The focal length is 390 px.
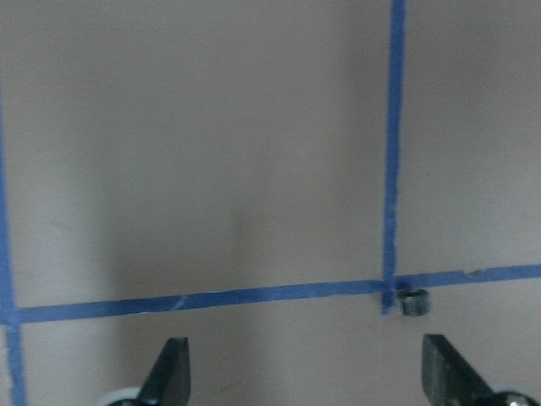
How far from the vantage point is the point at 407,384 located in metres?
0.280

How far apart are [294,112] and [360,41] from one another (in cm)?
6.1

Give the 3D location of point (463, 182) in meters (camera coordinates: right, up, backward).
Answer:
(0.130, 0.015, -0.267)

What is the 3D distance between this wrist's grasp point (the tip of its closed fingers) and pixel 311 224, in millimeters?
109

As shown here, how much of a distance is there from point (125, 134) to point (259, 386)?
7.39 inches

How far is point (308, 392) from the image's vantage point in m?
0.272

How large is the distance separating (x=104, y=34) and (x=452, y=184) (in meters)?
0.241

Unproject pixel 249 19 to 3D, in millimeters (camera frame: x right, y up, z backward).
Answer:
(-14, 114, -240)

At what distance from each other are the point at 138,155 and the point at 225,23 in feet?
0.317

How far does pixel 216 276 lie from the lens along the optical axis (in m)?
0.256

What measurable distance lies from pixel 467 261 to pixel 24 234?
291 mm

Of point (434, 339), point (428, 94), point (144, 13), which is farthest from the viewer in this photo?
point (428, 94)

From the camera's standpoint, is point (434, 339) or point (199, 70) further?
point (199, 70)

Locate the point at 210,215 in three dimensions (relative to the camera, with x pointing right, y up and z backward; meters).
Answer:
(-0.040, -0.007, -0.251)

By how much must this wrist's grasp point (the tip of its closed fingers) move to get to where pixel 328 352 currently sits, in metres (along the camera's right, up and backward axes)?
(0.026, -0.044, -0.110)

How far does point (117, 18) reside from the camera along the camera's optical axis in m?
0.232

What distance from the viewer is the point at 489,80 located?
261mm

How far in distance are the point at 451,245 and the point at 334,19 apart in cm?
17.0

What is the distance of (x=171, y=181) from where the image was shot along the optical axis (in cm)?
24.6

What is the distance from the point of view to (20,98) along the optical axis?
231 millimetres

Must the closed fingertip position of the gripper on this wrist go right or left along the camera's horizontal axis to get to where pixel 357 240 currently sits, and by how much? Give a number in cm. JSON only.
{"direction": "right", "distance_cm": 4.4}

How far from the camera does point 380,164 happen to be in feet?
0.851

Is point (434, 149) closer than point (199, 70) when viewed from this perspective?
No

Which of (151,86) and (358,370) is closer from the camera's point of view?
(151,86)

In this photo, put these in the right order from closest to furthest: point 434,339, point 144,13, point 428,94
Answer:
point 434,339 < point 144,13 < point 428,94

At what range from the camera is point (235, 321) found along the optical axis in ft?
0.855

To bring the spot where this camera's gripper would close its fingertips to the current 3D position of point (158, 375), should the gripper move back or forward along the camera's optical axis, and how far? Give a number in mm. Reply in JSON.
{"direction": "back", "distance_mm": 42}
